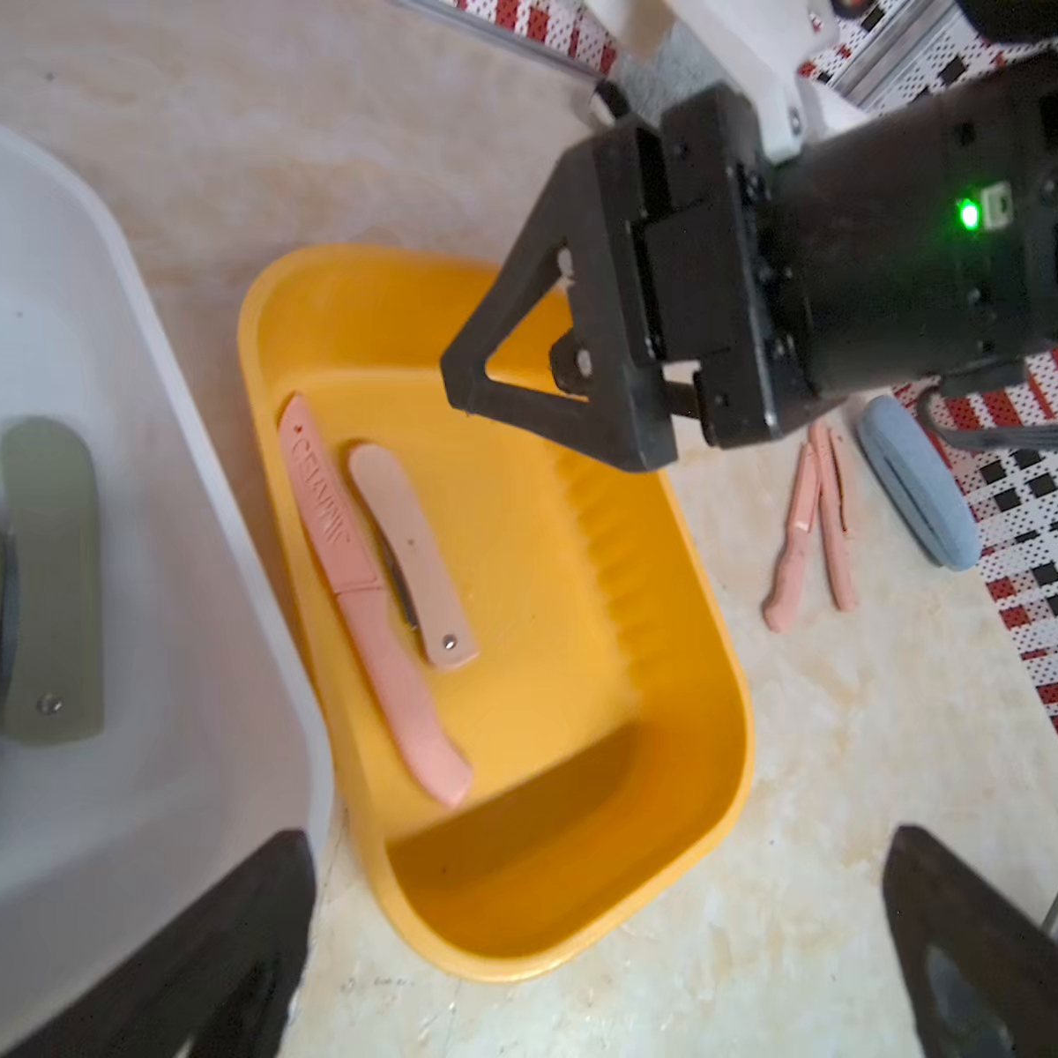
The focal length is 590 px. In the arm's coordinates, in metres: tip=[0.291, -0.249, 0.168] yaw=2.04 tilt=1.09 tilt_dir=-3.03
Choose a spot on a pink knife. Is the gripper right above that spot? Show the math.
Pink knife: pixel (349, 563)
Where the gripper would land: (350, 870)
Offset right in the picture ≈ -0.022 m
Offset up in the picture ≈ 0.102 m
Picture right, in the arm's axes = (cos(yaw), sin(yaw)) = (cos(2.04), sin(2.04)) = (-0.452, 0.892)
Picture up, in the arm's axes = (-sin(yaw), cos(yaw)) = (-0.892, -0.452)
Move = offset right × picture right + offset up × picture up = -0.022 × (-0.452, 0.892) + 0.102 × (-0.892, -0.452) = (-0.081, -0.066) m
Target = tip + move = (0.291, -0.249) + (-0.081, -0.066) = (0.210, -0.315) m
Length of the move = √((-0.081)² + (-0.066)²) = 0.104 m
Lined up (within 0.02 m)? 0.104 ≥ 0.02, so no
